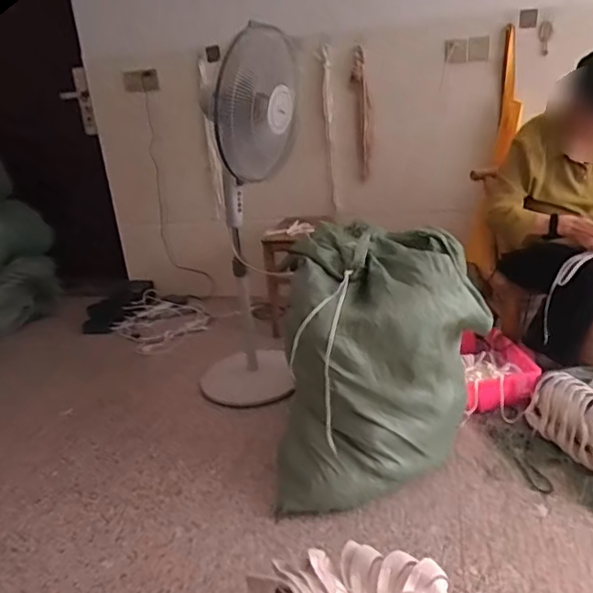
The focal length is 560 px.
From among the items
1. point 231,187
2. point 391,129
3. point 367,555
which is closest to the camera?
point 367,555

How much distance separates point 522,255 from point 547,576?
0.96 metres

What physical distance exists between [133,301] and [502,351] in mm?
1435

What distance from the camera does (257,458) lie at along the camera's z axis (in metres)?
1.55

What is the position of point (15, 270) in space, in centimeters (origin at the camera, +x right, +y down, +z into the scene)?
(-120.1, -11.1, 237.5)

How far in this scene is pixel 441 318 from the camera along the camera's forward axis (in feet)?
4.05

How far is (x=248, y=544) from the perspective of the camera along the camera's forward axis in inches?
50.93

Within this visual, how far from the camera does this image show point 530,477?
1403 mm

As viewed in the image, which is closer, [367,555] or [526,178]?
[367,555]

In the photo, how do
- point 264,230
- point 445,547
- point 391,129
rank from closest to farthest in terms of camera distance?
point 445,547
point 264,230
point 391,129

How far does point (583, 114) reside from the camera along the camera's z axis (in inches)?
61.52

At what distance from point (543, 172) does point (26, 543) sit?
1733 millimetres

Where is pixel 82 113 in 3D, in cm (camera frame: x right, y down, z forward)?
(-93.6, -80.0, 243.8)

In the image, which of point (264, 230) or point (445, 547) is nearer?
point (445, 547)

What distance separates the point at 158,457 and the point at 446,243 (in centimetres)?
96.4

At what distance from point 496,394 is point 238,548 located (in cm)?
84.1

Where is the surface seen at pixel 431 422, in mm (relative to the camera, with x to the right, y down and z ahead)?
(319, 298, 1316)

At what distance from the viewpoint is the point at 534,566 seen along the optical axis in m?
1.17

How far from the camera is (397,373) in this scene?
1254 millimetres

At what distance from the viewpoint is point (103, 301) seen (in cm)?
215.8

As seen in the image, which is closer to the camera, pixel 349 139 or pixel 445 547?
pixel 445 547

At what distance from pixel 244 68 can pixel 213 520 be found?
1.13 metres

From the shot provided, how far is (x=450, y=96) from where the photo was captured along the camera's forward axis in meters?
2.27
